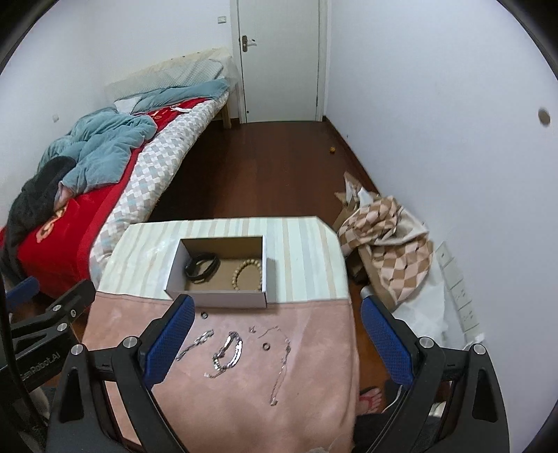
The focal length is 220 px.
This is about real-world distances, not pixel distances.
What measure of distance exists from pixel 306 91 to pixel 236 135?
0.900 meters

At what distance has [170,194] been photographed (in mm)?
1325

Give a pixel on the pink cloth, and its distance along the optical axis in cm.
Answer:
(314, 383), 28.9 cm

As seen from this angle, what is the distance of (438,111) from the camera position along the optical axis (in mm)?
536

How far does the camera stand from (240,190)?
4.358 feet

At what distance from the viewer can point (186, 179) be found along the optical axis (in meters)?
1.438

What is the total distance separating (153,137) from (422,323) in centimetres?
141.3

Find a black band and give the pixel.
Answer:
[202,267]

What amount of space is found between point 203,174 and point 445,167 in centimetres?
147.4

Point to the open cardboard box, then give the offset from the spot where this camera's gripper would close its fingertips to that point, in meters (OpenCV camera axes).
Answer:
(216, 300), offset (-0.107, 0.074, 0.224)

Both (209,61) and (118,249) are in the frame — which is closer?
(118,249)

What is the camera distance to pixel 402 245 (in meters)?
0.717

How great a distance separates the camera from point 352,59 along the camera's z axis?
3.685ft

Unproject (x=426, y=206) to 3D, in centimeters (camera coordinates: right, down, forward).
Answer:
(62.8, -12.7, 74.5)

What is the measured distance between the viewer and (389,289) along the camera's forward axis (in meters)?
0.635

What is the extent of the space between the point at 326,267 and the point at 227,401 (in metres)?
0.324

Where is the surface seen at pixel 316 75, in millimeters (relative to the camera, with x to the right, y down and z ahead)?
(408, -1683, 1745)

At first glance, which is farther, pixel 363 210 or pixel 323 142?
pixel 323 142

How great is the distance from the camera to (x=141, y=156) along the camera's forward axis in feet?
2.416
